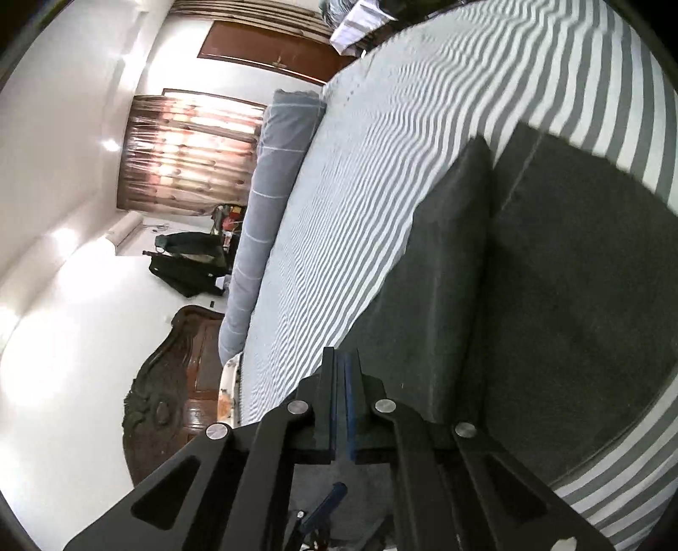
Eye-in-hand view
Input: What's the camera depth reading for point [138, 233]?
Output: 2654 mm.
Input: Next, the distance between the carved wooden headboard at [170, 382] and the pants at [551, 276].
Output: 2037 mm.
Input: Looking at this photo, what's the depth of the carved wooden headboard at [170, 382]?
Output: 1503 mm.
Input: In terms of depth, which comes first from the camera: the pants at [551, 276] or point [348, 308]?
Output: The pants at [551, 276].
Input: How far from the camera would you say point [118, 256] is?
Output: 2178 mm.
